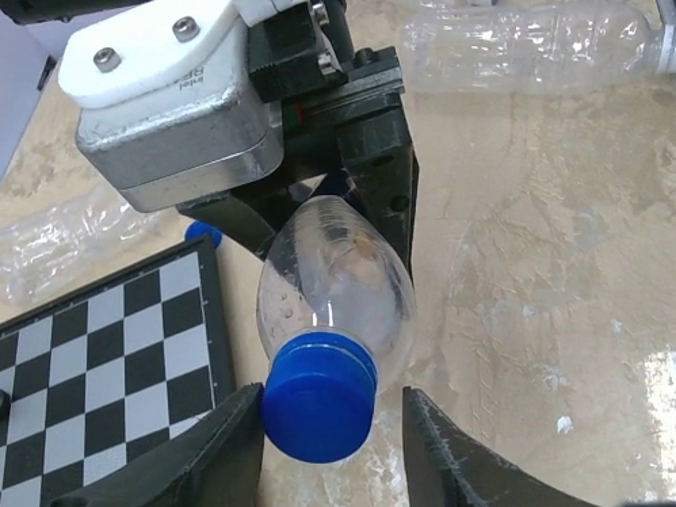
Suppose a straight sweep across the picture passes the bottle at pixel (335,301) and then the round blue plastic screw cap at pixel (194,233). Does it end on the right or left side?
Left

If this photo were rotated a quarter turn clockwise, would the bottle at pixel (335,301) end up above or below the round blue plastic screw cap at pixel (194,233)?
Below

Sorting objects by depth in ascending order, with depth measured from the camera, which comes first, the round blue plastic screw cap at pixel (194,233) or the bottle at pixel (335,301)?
The bottle

